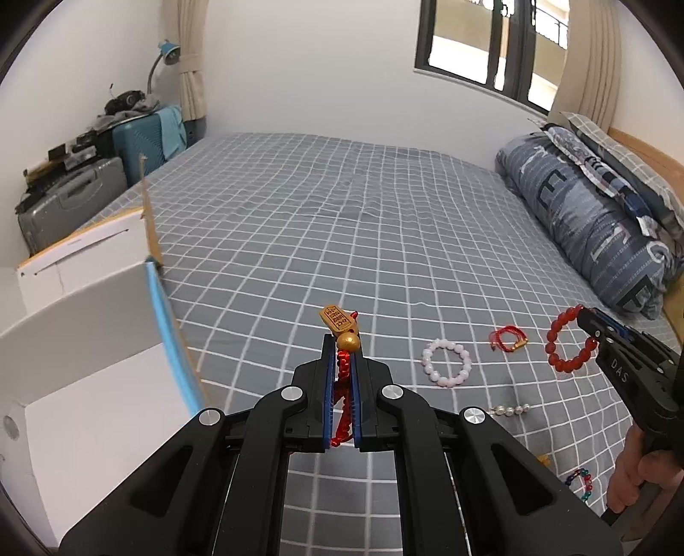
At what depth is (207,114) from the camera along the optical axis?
0.980m

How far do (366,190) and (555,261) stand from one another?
0.623 meters

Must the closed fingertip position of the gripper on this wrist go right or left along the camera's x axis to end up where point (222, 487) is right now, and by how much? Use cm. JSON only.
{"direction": "left", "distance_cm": 2.9}

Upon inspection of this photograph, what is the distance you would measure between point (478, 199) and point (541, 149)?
38.7cm

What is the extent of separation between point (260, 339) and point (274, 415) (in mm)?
258

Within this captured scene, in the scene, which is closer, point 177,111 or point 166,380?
point 166,380

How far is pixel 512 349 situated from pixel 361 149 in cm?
93.1

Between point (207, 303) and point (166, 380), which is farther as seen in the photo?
point (207, 303)

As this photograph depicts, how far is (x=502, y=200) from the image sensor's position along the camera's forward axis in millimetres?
832

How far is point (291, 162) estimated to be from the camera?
0.848 m

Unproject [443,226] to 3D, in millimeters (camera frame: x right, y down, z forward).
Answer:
(269, -142, 640)

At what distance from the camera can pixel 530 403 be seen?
0.832ft

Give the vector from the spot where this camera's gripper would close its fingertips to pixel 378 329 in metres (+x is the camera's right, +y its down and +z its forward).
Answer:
(0.050, 0.029, 0.212)

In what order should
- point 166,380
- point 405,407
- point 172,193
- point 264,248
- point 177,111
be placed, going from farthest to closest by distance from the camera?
point 177,111 > point 172,193 > point 264,248 > point 166,380 > point 405,407

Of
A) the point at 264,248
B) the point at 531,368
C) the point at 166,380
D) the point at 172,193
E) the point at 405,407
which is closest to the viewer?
the point at 405,407

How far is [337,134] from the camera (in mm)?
1030

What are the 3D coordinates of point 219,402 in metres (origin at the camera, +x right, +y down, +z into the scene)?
(-0.127, 0.127, 0.234)

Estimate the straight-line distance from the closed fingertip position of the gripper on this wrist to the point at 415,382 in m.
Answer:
0.191

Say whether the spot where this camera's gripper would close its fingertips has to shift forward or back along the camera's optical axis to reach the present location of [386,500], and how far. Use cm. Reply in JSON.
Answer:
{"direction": "forward", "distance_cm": 4.5}

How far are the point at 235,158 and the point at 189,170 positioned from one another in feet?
0.595

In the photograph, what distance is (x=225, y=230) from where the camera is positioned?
504mm

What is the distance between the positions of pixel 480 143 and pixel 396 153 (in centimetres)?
41.9

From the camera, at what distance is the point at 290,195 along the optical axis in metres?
0.670

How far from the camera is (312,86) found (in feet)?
2.931

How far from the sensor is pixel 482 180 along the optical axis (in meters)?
0.915

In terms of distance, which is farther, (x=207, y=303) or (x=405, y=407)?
(x=207, y=303)

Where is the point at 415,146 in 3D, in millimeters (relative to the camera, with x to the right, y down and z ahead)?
(331, -594, 1023)
